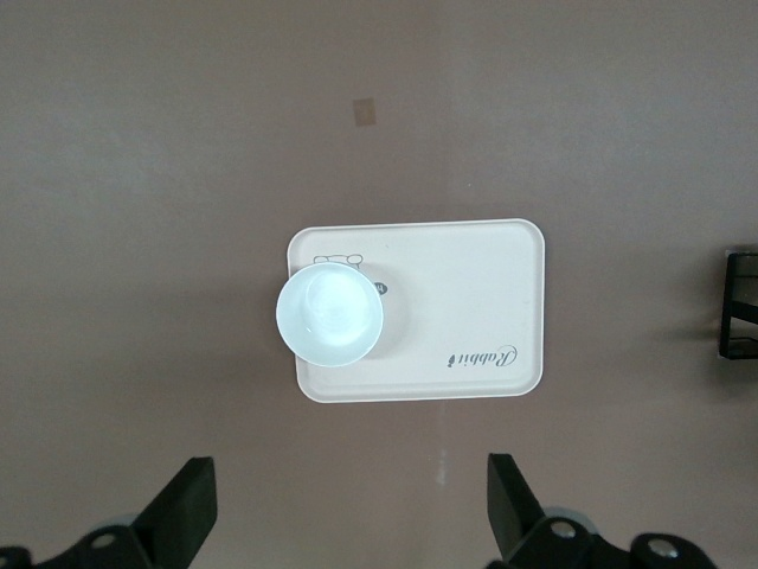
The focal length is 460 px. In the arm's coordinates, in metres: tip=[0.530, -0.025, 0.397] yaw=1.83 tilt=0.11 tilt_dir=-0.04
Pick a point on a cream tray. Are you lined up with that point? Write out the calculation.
Cream tray: pixel (474, 298)
Going straight down, the gripper lands at: (384, 277)
Error right in the image ≈ 0.109 m
Error up in the image ≈ -0.028 m
Image right, in the arm's axes = (cos(yaw), sin(yaw)) = (cos(1.83), sin(1.83)) = (-0.256, 0.967)
Image up, in the arm's axes = (-sin(yaw), cos(yaw)) = (-0.967, -0.256)
Move = error right · image right + error up · image up = 0.109 · (-0.256, 0.967) + (-0.028) · (-0.967, -0.256) = (-0.001, 0.113) m
New position = tip + move = (0.530, -0.025) + (-0.001, 0.113) = (0.529, 0.088) m
Distance to move = √((-0.001)² + 0.113²) = 0.113 m
Lined up (within 0.02 m)? 0.113 ≥ 0.02, so no
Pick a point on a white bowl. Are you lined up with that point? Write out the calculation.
White bowl: pixel (329, 313)
Going straight down, the gripper lands at: (384, 277)
Error right in the image ≈ -0.067 m
Error up in the image ≈ -0.040 m
Image right, in the arm's axes = (cos(yaw), sin(yaw)) = (cos(1.83), sin(1.83)) = (-0.256, 0.967)
Image up, in the arm's axes = (-sin(yaw), cos(yaw)) = (-0.967, -0.256)
Move = error right · image right + error up · image up = -0.067 · (-0.256, 0.967) + (-0.040) · (-0.967, -0.256) = (0.056, -0.055) m
New position = tip + move = (0.530, -0.025) + (0.056, -0.055) = (0.586, -0.080) m
Distance to move = √(0.056² + (-0.055)²) = 0.078 m
Lined up (within 0.02 m)? 0.078 ≥ 0.02, so no
